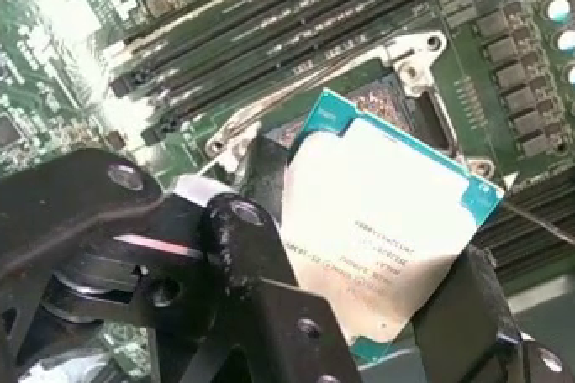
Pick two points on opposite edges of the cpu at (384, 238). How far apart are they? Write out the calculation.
True size ≈ 4.2 cm
Edges: (284, 175), (445, 277)
Apparent size = sqrt((445 - 284)^2 + (277 - 175)^2) = 191 px
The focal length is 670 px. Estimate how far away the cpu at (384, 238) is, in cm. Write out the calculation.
Depth = focal length * true size / apparent size = 670 * 4.2 / 191 = 14.7 cm
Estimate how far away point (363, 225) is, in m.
0.142
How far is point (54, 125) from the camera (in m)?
0.268
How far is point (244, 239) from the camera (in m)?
0.105
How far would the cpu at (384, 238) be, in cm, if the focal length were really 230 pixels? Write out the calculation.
Depth = focal length * true size / apparent size = 230 * 4.2 / 191 = 5.1 cm
